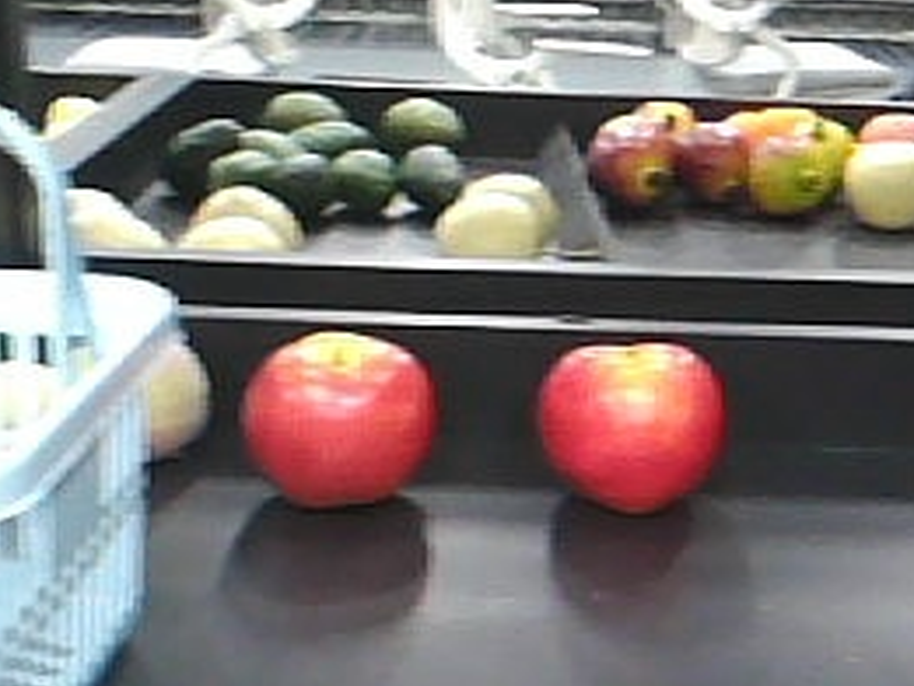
Does the deep-red apple come in wider than 0.2 m?
a: No
b: Yes
=> a
With the gripper camera fixed, should the deep-red apple be shifted right or left to centre it horizontally?
a: left
b: right
=> a
